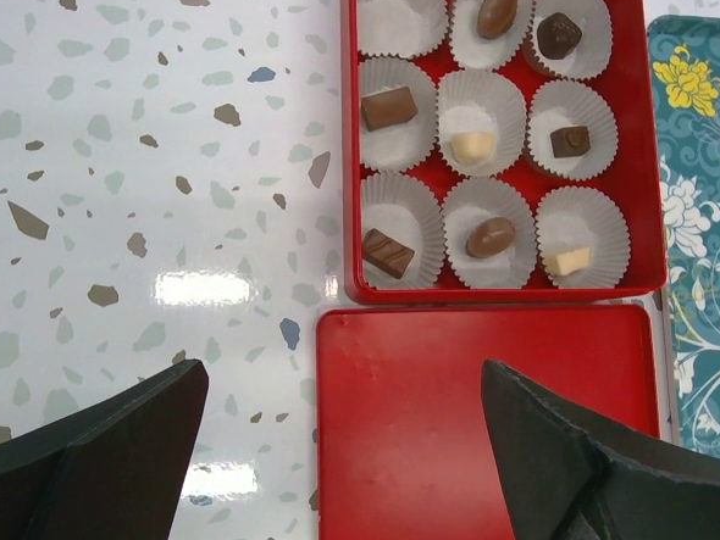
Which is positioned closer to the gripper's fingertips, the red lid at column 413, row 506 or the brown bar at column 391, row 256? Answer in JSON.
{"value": "brown bar"}

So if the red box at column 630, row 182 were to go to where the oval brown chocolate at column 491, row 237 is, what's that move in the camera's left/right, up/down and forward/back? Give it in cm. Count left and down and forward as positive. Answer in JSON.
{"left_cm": 9.9, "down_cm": 3.9, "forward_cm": -0.4}

